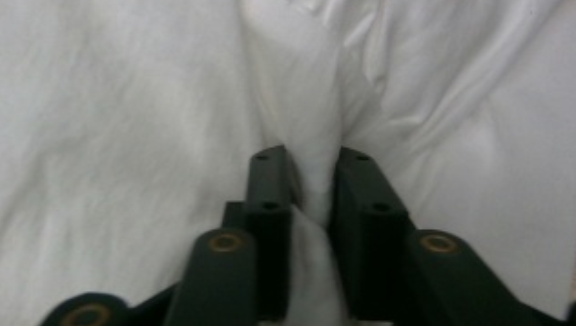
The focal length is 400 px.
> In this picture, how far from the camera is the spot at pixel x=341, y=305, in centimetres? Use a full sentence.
The range from the camera to the spot at pixel x=341, y=305 is 8.4 centimetres.
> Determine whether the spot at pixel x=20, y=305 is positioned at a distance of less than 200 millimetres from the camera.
Yes
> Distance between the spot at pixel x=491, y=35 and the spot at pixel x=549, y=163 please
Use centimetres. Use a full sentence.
Between the spot at pixel x=491, y=35 and the spot at pixel x=549, y=163, the distance is 4.1 centimetres.
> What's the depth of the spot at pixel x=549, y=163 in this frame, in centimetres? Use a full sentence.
The spot at pixel x=549, y=163 has a depth from the camera of 9.8 centimetres.
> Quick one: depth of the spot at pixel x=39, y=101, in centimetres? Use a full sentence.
Measured from the camera, the spot at pixel x=39, y=101 is 12.6 centimetres away.
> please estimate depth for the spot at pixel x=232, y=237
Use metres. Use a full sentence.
Seen from the camera, the spot at pixel x=232, y=237 lies at a depth of 0.070 metres.
